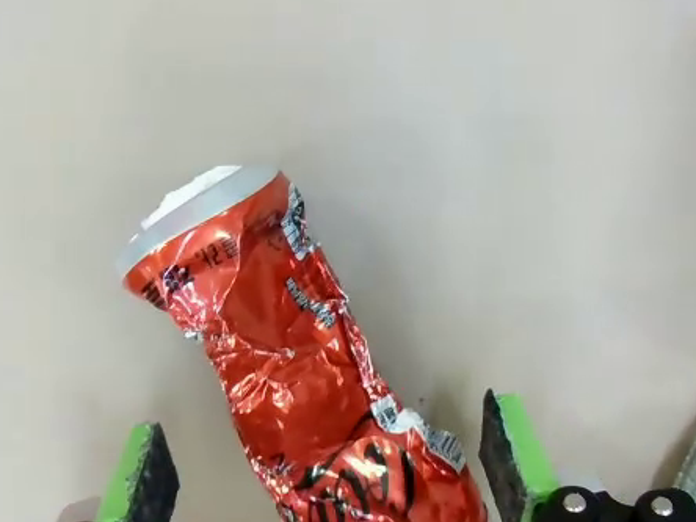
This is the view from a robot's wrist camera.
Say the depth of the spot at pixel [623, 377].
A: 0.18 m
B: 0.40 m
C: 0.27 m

A

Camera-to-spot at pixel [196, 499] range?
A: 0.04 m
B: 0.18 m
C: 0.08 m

B

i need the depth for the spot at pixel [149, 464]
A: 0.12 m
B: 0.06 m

A

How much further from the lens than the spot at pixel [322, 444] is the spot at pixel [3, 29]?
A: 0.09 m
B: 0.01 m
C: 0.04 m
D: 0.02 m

D

